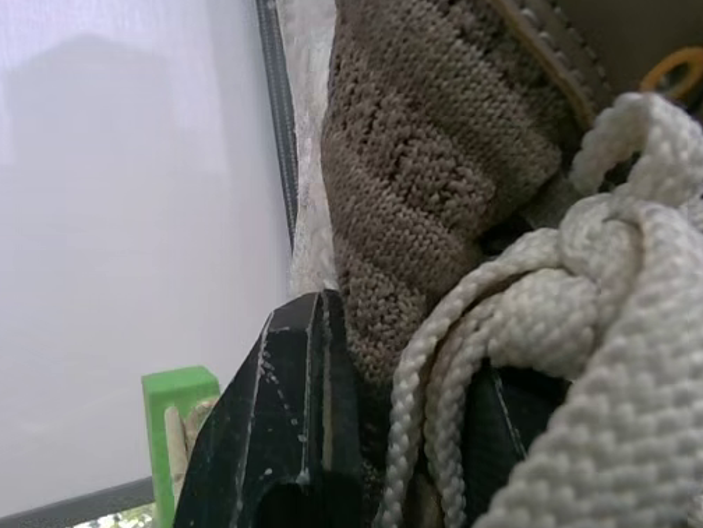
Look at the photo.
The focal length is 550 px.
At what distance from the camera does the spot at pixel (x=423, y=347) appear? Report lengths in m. 0.070 m
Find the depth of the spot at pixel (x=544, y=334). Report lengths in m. 0.061 m
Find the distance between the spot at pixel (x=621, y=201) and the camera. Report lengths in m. 0.064 m
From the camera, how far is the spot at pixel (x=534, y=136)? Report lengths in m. 0.070 m
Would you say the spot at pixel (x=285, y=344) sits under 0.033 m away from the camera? no
